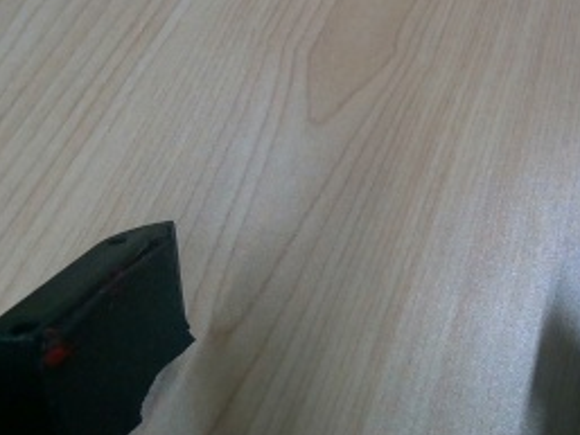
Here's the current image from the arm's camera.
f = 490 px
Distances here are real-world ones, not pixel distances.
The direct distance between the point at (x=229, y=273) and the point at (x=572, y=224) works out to 8.0 cm.
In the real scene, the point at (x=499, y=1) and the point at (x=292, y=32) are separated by 6.3 cm, point to point.
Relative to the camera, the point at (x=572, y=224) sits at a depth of 10.6 cm.
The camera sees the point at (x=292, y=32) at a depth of 14.3 cm.
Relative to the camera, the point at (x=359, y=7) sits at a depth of 14.5 cm.
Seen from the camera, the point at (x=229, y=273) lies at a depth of 11.1 cm.
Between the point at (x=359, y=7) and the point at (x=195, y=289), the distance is 9.5 cm.
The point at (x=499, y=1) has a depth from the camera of 14.1 cm.
